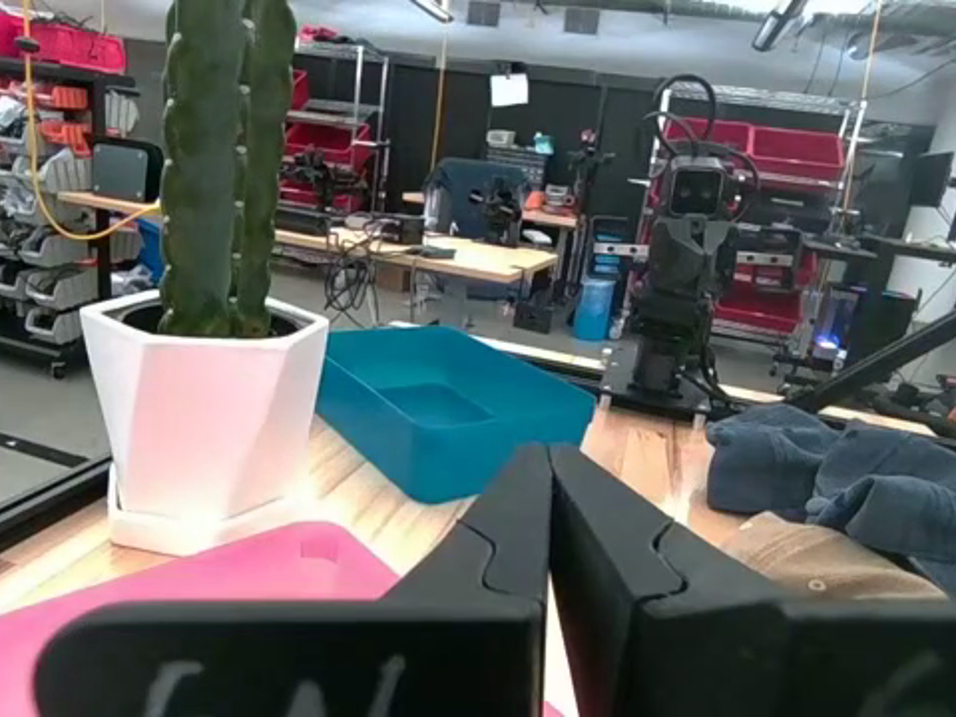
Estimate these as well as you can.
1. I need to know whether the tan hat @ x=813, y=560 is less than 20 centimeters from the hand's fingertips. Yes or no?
no
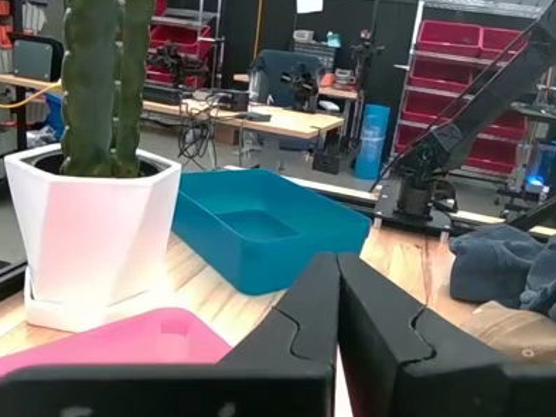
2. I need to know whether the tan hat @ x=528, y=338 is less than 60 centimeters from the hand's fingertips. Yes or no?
yes
